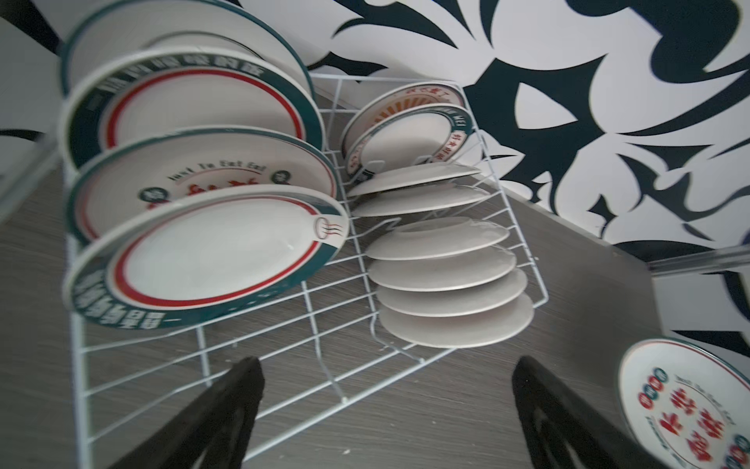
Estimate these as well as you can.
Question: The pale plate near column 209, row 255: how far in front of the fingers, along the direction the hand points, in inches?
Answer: Roughly 5.2 in.

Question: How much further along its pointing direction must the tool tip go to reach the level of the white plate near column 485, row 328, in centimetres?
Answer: Something like 11.2 cm.

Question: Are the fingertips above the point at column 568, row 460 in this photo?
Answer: Yes.

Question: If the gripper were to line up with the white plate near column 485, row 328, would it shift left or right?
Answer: Right for the white plate near column 485, row 328.

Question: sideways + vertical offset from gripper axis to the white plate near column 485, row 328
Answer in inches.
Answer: Move 3.7 in right and 3.8 in down.

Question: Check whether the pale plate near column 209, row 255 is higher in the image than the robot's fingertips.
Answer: Yes.

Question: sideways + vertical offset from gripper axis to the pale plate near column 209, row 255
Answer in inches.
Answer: Go 6.0 in left and 1.4 in down.

